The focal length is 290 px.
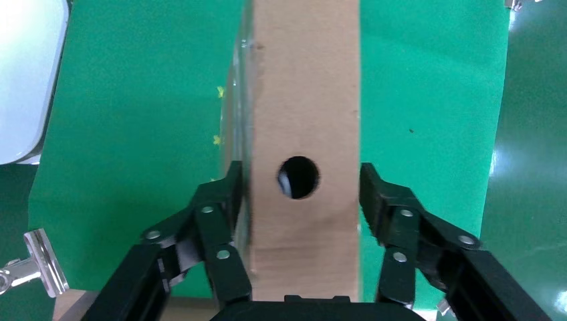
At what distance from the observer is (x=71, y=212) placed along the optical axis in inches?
13.55

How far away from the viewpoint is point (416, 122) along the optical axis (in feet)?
1.415

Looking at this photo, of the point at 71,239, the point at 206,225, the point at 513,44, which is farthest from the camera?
the point at 513,44

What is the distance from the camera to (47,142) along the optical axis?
0.344 m

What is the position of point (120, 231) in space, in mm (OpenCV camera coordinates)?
(-201, 82, 353)

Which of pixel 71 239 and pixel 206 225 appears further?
pixel 71 239

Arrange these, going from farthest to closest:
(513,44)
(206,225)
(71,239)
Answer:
(513,44), (71,239), (206,225)

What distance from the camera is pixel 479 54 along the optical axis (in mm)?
449

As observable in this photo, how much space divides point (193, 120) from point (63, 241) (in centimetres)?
20.8

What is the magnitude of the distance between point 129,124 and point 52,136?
8.8 cm

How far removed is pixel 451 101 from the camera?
441mm

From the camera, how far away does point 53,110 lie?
34.6 centimetres

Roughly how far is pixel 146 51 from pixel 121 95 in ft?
0.210

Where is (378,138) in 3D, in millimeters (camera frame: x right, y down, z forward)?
(134, -36, 421)

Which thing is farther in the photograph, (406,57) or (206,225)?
(406,57)

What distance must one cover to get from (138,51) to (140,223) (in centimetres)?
21.5

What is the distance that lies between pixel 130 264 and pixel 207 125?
0.999 feet

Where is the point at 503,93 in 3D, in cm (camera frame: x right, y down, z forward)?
(35.3, -11.4, 46.8)

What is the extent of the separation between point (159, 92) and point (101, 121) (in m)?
0.077

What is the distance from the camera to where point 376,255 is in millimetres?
415

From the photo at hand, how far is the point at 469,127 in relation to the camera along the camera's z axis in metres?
0.447

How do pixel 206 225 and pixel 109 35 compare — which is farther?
pixel 109 35

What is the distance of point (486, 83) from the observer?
45.1 centimetres
